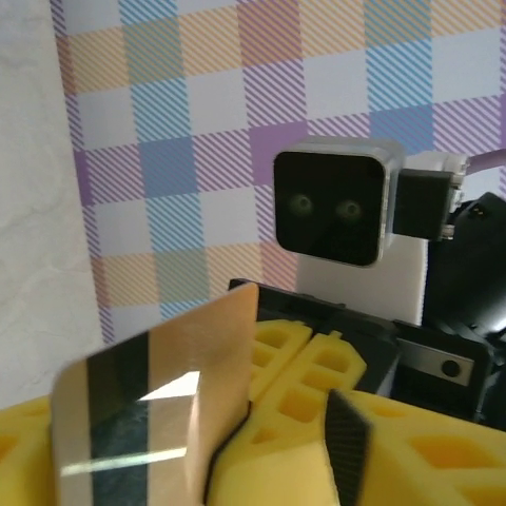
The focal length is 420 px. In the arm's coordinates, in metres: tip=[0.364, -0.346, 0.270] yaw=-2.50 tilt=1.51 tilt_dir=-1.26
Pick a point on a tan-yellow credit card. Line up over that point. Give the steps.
Tan-yellow credit card: at (146, 408)
Going straight down, the gripper lands at: (210, 411)
Gap right in the picture ≈ -0.023 m
Gap up in the picture ≈ -0.009 m
Picture right, in the arm's axes = (cos(yaw), sin(yaw)) = (cos(-2.50), sin(-2.50)) = (-0.801, -0.598)
Picture up, in the arm's axes = (-sin(yaw), cos(yaw)) = (0.598, -0.801)
Move = gap right * picture right + gap up * picture up = -0.023 * (-0.801, -0.598) + (-0.009) * (0.598, -0.801) = (0.013, 0.021) m
New position = tip + move = (0.364, -0.346) + (0.013, 0.021) = (0.377, -0.325) m
Length of the move = sqrt(0.013^2 + 0.021^2) = 0.025 m
Lined up to begin with (within 0.02 m)? 0.025 >= 0.02, so no
